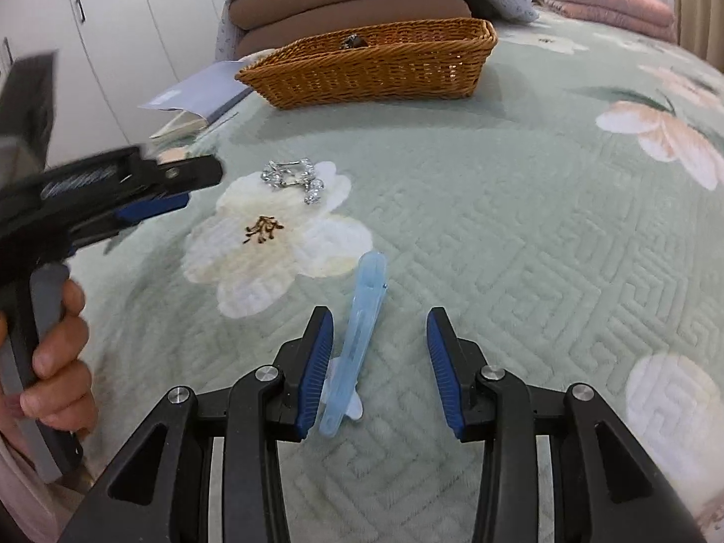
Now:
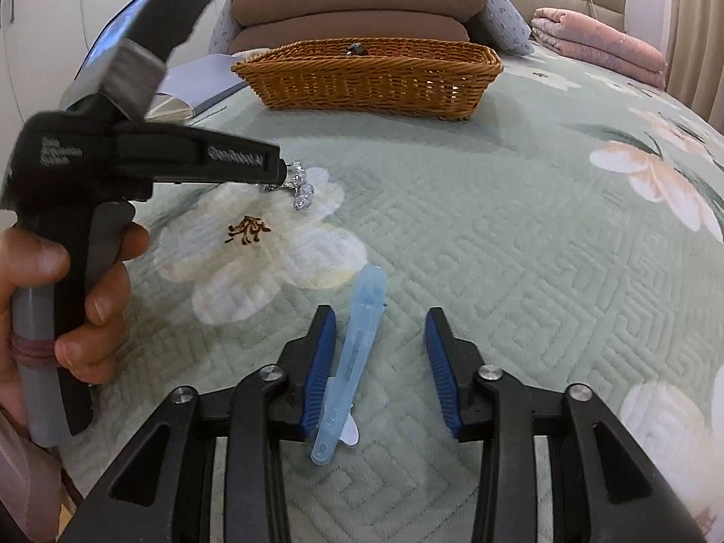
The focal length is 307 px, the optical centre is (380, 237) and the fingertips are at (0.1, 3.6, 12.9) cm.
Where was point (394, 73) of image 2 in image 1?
[390, 60]
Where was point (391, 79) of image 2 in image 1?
[388, 66]
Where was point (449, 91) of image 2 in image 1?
[447, 70]
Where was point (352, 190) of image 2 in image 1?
[358, 179]
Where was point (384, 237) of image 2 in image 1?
[390, 222]
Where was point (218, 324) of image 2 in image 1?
[239, 317]
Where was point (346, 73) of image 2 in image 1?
[344, 67]
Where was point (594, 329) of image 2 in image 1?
[598, 300]
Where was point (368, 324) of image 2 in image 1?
[371, 306]
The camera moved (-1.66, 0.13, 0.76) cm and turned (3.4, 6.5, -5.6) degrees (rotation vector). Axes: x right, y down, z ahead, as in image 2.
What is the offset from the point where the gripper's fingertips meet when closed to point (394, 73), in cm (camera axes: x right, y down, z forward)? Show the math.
In image 1: (390, 60)
Lens distortion: too large to triangulate
Estimated depth ≈ 24.0 cm
Right of the camera ≈ 1.2 cm
Down from the camera ≈ -14.4 cm
Offset = (right, down, depth) - fingertips = (1.2, -14.4, 24.0) - (0.1, 3.6, 12.9) = (1.1, -18.0, 11.1) cm
Between the fingers? no
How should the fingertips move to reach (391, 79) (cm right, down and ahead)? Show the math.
In image 1: (388, 66)
Lens distortion: too large to triangulate
Estimated depth ≈ 24.8 cm
Right of the camera ≈ 0.9 cm
Down from the camera ≈ -14.1 cm
Offset = (right, down, depth) - fingertips = (0.9, -14.1, 24.8) - (0.1, 3.6, 12.9) = (0.8, -17.7, 11.9) cm
Between the fingers? no
